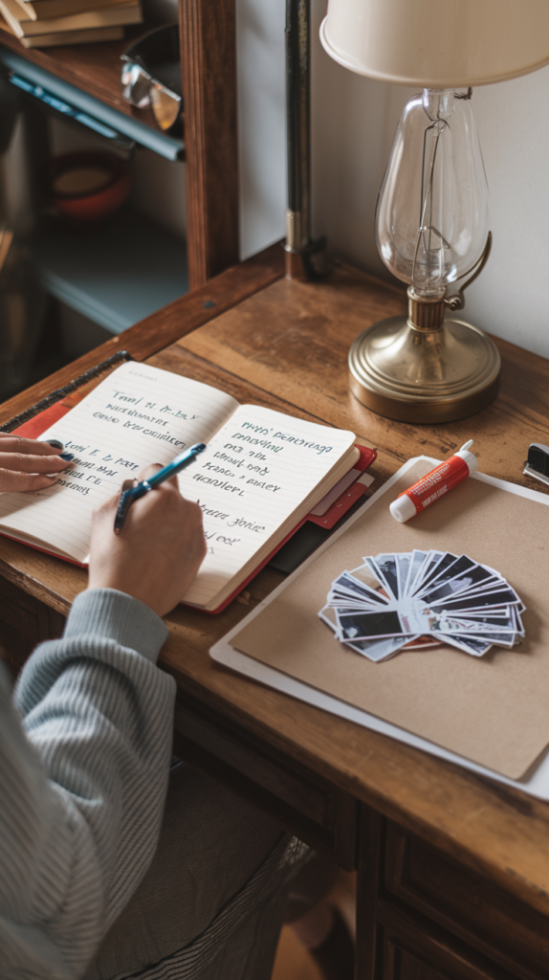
true length of the red notebook cover ... 0.293 m
the teal pen at 154,482 real width ... 0.009 m
the glue stick width across ... 0.022 m
depth at the glue stick ... 1.084 m
farther from viewpoint the eyeglasses at 155,75 vs the teal pen at 154,482 ... The eyeglasses
